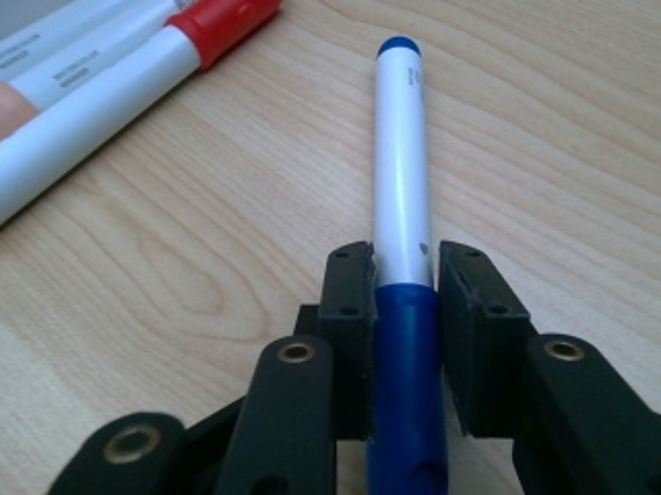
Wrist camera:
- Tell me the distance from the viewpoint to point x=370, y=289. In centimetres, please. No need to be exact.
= 8
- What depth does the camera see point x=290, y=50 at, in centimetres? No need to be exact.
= 16
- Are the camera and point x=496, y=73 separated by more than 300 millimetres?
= No
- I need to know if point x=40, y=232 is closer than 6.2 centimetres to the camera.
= No
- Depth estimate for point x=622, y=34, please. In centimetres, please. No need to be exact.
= 16
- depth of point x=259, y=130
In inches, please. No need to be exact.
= 6
